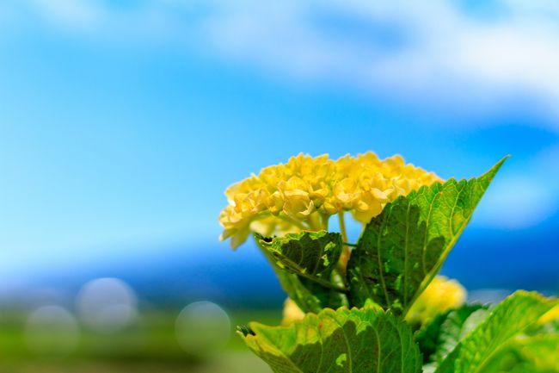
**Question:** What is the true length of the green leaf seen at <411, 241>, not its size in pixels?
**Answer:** ~5.4 inches

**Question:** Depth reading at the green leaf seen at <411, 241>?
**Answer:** ~25.1 inches

